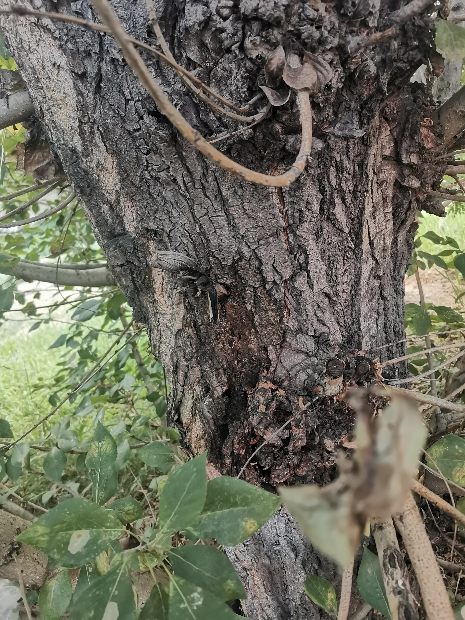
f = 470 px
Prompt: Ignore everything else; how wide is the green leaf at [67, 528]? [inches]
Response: About 1.8 inches across.

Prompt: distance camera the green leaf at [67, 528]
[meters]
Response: Maybe 0.328 meters.

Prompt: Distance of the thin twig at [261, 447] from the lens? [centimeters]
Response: Somewhere near 42.6 centimeters.

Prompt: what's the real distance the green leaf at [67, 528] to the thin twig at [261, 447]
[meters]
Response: About 0.174 meters.

